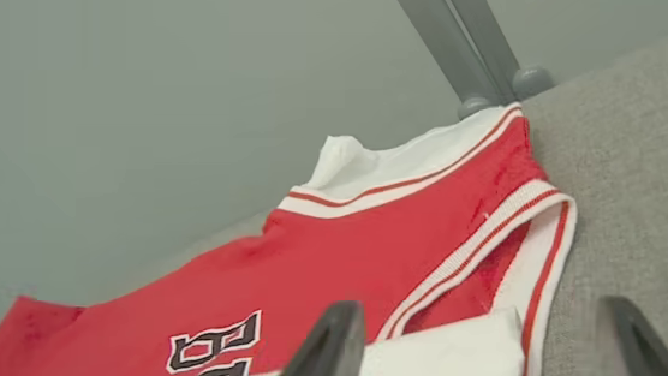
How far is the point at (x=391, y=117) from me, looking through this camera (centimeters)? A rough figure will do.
That's 64 cm.

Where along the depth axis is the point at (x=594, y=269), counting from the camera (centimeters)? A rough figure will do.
18 cm or so.

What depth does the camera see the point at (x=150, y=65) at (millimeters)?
Estimated at 674 mm.

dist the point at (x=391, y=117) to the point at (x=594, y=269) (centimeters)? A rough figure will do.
About 48 cm apart.

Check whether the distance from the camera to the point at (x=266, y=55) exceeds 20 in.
yes

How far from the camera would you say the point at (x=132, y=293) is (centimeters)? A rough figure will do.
Maybe 41 cm.

